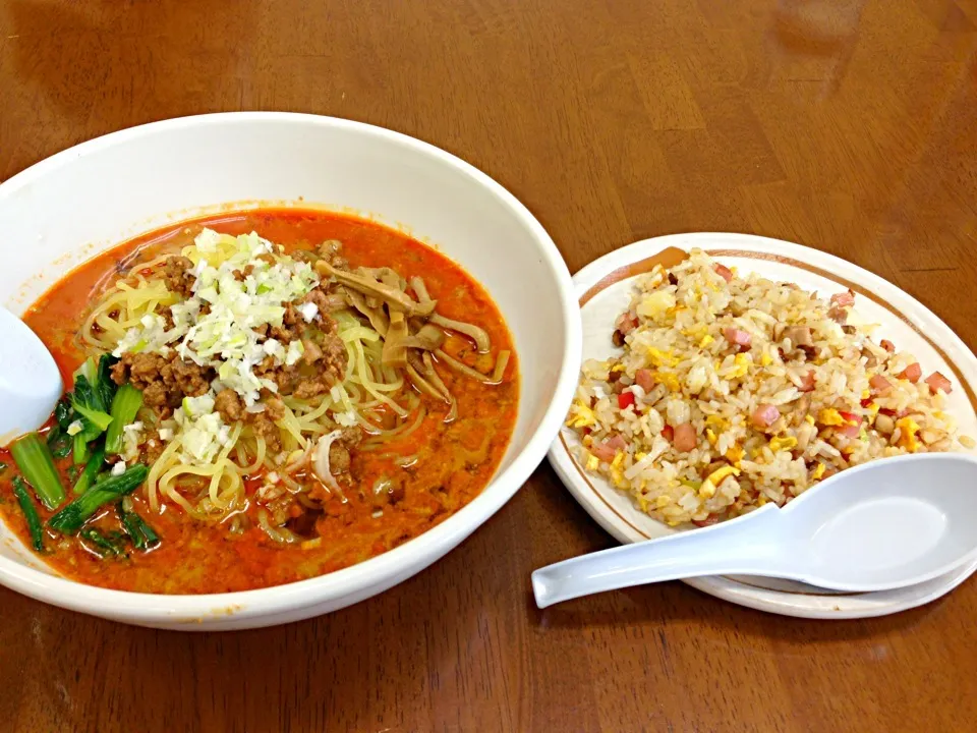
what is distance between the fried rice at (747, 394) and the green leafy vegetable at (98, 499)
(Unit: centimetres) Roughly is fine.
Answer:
25cm
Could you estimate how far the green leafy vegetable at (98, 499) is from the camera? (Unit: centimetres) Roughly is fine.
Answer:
35cm
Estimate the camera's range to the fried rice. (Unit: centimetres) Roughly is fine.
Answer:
40cm
